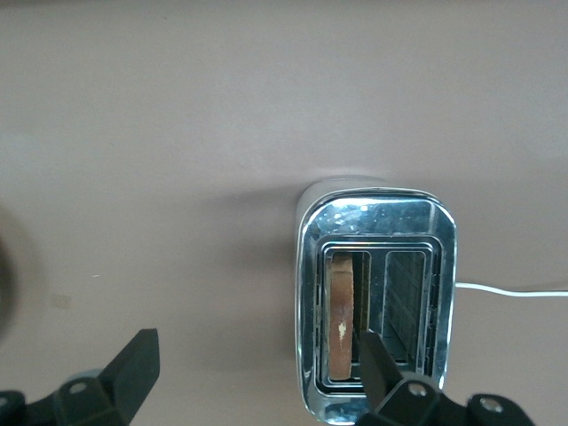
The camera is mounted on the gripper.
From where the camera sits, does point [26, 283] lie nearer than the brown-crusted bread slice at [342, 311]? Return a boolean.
false
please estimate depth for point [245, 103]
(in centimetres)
48.0 centimetres
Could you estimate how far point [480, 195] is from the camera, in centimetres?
49.4 centimetres
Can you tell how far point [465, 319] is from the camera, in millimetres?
526 millimetres
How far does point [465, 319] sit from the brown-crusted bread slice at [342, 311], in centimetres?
34.0 centimetres
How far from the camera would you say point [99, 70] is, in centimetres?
47.7 centimetres
